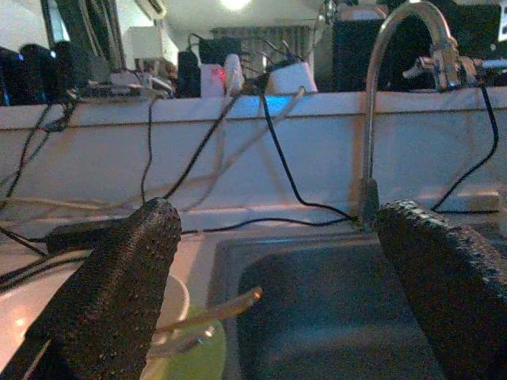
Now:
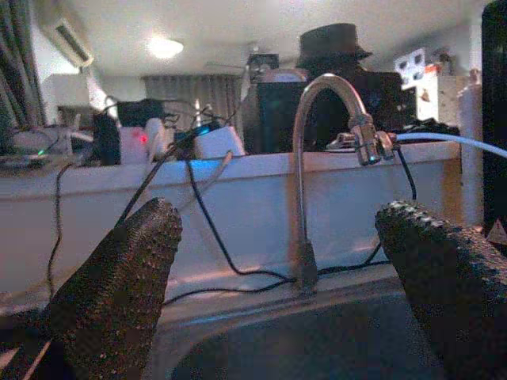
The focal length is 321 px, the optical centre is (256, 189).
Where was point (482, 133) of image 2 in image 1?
out of view
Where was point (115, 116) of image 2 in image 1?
[196, 54]
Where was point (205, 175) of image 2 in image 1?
[278, 109]
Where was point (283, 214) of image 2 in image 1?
[350, 153]
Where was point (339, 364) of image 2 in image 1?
[393, 298]
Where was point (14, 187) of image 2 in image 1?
[115, 113]
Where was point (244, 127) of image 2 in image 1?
[316, 70]
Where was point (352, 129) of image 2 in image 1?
[433, 53]
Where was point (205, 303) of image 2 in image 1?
[270, 230]
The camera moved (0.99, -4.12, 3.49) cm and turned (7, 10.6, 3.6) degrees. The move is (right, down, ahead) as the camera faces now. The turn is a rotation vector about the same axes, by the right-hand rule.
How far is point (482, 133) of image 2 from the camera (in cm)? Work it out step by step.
In image 1: out of view, so can't triangulate
Depth by eye ~ 51.1 cm
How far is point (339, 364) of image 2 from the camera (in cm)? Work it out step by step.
In image 1: (393, 298)
Lens distortion: small
Without the rotation = (393, 298) rotated by (-7, -10.6, -3.6) degrees = (339, 328)
Disparity in y = 328 - 364 = -36 px
Pixels from centre = 328 - 189 = 139 px
Depth = (focal length * move down - pixels from centre * move ahead) / disparity = (321 * (-4.12) - 139 * 3.49) / (-36) = (-1322.52 - 485.11) / (-36) = -1807.63 / (-36) = 50.2 cm
